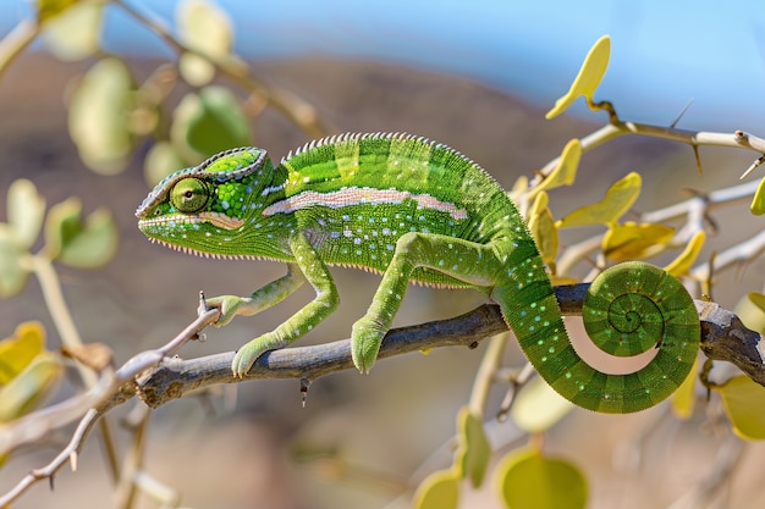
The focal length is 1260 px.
What's the biggest dimension of the chameleon at (419, 245)? Give it in centimetres. Answer in JSON.

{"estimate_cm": 20.5}

What's the camera depth reading for the chameleon at (419, 245)? Give it in centimetres. Answer in JSON.

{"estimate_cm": 44.3}

